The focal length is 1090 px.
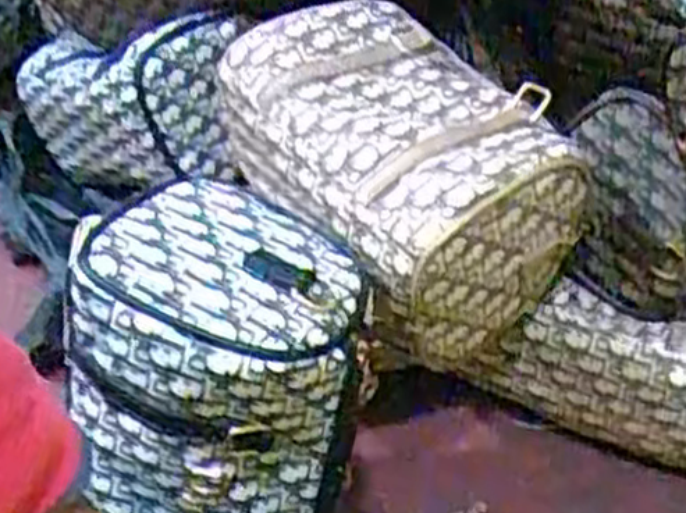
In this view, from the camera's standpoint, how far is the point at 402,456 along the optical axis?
2.429 feet

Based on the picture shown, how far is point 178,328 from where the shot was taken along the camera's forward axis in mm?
524

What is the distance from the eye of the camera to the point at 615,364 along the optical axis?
670 millimetres

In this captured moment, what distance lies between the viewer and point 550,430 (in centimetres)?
74.6

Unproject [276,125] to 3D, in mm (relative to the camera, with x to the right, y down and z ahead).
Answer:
(-40, -80, 678)

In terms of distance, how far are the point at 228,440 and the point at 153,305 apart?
0.260ft

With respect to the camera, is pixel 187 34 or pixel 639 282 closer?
pixel 639 282

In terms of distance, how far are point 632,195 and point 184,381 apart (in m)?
0.319

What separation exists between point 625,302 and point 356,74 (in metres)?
0.230

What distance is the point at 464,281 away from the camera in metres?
0.604

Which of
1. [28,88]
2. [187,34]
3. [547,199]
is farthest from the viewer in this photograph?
[28,88]

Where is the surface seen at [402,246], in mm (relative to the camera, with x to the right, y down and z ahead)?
(33, -5, 599)

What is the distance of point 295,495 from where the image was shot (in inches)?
23.52

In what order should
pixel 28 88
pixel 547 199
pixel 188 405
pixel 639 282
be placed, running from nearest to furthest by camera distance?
pixel 188 405 < pixel 547 199 < pixel 639 282 < pixel 28 88

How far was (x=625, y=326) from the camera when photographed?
0.687m

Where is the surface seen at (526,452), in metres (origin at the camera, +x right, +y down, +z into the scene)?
(0.126, 0.135, 0.737)

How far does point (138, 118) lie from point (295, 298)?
31.9 centimetres

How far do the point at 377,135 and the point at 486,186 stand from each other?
8.4 cm

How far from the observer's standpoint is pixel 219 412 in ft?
1.762

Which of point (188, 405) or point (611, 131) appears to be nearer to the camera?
point (188, 405)

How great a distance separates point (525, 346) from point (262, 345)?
9.41 inches

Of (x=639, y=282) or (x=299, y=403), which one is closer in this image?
(x=299, y=403)

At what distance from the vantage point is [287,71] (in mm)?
716
